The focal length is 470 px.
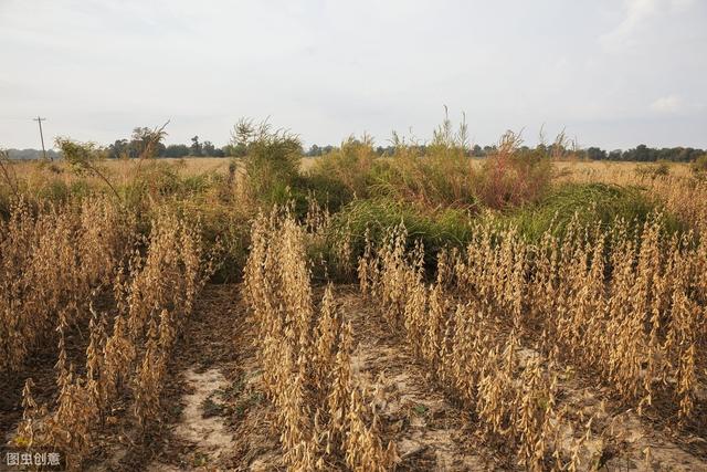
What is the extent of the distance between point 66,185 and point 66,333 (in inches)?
282

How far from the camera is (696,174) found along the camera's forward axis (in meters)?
19.3

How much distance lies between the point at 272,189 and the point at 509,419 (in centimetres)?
662

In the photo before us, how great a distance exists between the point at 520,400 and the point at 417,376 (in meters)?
1.01

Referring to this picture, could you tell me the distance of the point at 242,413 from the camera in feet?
11.4

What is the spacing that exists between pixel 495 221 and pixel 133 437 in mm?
5370

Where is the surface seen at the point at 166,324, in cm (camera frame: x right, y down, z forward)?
(-156, 74, 389)

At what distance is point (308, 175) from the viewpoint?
34.0ft

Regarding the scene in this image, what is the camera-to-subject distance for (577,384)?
3.72 metres

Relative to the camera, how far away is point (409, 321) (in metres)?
4.15

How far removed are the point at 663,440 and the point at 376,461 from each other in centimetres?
199

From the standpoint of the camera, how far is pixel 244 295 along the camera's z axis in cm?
536

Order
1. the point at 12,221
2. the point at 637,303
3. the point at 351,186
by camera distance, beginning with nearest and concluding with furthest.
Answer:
the point at 637,303 → the point at 12,221 → the point at 351,186

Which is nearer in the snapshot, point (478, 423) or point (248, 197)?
point (478, 423)

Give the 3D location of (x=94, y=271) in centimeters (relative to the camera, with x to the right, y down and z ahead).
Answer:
(-309, 42, 558)

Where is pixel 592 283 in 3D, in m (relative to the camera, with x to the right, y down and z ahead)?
(2.09, 0.42, 4.09)

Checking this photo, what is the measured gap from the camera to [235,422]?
3393mm

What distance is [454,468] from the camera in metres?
2.79

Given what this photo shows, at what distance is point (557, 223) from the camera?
6594mm

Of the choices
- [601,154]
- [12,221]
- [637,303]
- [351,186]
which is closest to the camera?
[637,303]

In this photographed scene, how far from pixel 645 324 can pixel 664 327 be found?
0.29m

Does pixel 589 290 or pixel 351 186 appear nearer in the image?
pixel 589 290

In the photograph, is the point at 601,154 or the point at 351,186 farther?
the point at 601,154
